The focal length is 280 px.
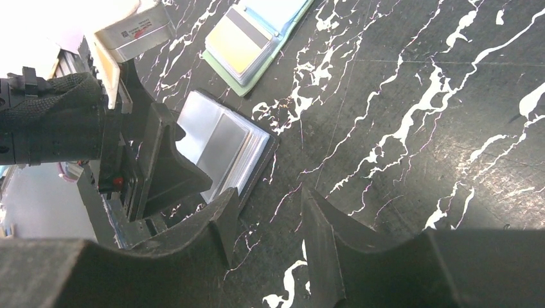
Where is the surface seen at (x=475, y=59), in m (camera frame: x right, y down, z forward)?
(0.149, -0.072, 0.202)

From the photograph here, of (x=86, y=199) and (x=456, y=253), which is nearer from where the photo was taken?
(x=456, y=253)

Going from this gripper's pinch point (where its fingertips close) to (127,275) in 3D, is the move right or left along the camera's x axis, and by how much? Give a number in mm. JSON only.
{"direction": "left", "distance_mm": 20}

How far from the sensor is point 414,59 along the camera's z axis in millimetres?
226

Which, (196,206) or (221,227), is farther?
(196,206)

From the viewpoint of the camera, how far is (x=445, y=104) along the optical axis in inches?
8.22

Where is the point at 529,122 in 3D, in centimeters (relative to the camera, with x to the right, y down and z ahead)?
(16.7, -2.3, 18.0)

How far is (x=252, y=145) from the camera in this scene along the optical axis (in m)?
0.28

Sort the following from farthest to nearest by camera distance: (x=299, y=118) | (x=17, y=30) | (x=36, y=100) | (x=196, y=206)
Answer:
1. (x=17, y=30)
2. (x=196, y=206)
3. (x=299, y=118)
4. (x=36, y=100)

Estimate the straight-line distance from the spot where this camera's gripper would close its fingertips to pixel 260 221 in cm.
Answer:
14.8

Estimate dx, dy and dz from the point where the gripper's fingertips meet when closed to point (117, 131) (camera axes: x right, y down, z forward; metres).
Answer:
(-0.106, -0.037, 0.042)

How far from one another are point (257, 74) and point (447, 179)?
214mm

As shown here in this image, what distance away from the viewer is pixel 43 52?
0.65m

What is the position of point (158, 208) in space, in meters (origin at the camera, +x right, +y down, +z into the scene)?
(-0.099, 0.045, 0.240)

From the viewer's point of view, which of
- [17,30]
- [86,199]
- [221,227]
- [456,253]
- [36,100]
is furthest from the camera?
[17,30]

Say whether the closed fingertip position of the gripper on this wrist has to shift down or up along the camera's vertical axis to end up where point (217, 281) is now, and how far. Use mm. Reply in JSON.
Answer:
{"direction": "down", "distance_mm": 22}

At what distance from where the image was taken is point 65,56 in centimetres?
68.7

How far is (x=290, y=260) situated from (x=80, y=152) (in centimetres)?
19.6

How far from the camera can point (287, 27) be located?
0.976 feet

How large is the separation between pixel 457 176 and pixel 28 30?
2.772ft

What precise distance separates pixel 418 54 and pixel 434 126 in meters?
0.06

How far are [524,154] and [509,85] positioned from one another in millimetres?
49

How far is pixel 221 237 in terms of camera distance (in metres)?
0.10

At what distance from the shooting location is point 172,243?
7.4 centimetres

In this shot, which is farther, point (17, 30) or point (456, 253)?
point (17, 30)

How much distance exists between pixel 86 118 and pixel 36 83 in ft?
0.11

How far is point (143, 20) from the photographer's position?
0.16 metres
